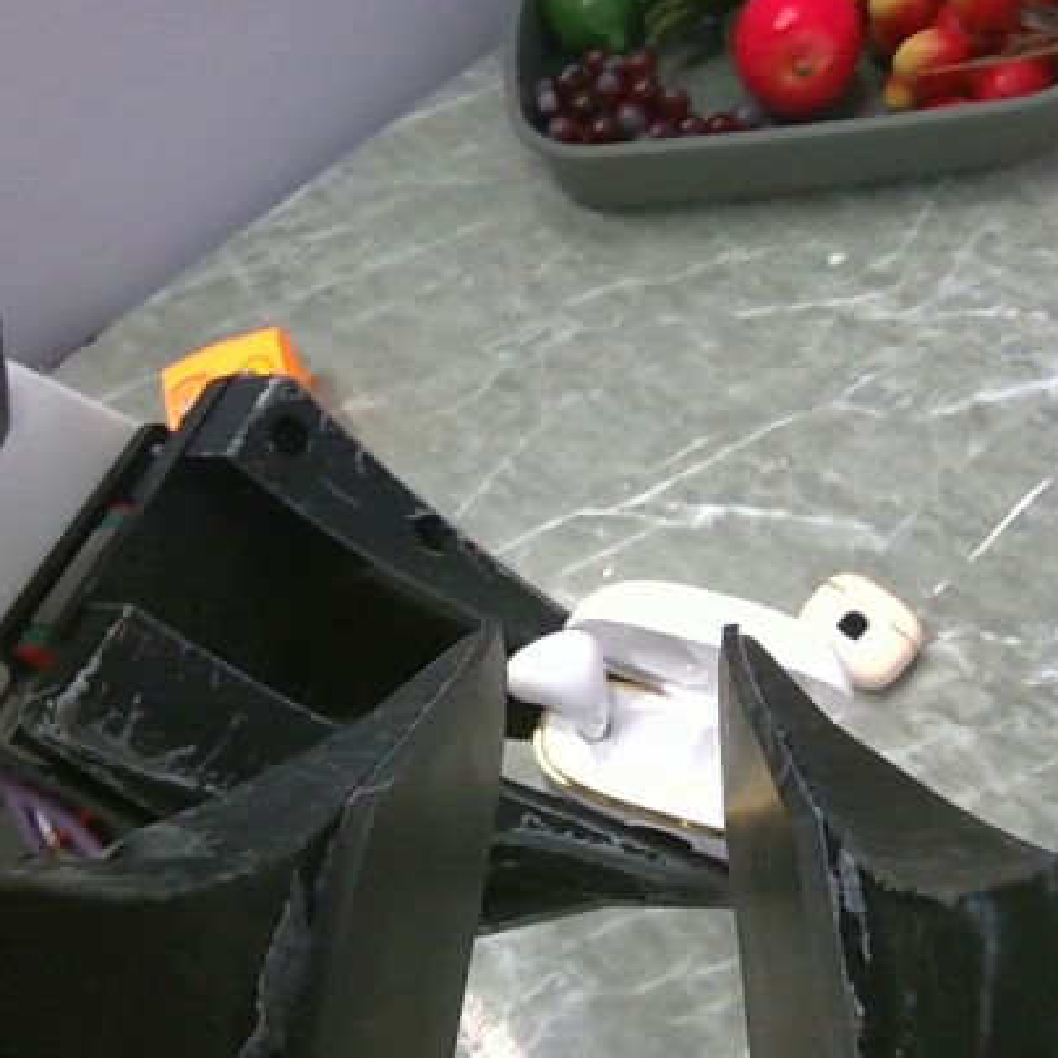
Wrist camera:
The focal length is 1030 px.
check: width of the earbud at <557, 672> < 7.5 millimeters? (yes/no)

No

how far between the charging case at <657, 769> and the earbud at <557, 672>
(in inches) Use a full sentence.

As the crow flies, the charging case at <657, 769> to the earbud at <557, 672> is 1.0 inches.

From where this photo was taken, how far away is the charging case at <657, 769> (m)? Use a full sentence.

Along the camera's viewing axis, the charging case at <657, 769> is 0.183 meters out.

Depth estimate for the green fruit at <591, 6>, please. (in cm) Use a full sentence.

The z-distance from the camera to the green fruit at <591, 6> is 66.4 centimeters.

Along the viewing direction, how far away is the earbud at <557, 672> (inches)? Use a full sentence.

The z-distance from the camera to the earbud at <557, 672> is 7.2 inches.

